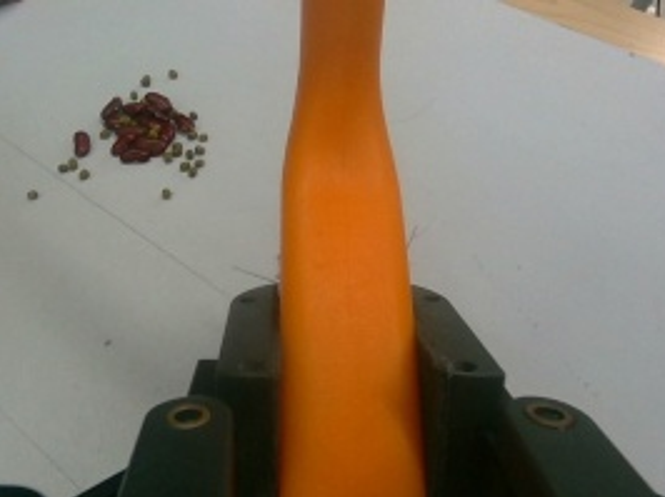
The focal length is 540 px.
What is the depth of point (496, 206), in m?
0.265
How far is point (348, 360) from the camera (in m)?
0.087
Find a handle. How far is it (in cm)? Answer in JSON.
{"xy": [346, 310], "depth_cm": 9.2}
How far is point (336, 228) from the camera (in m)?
0.102
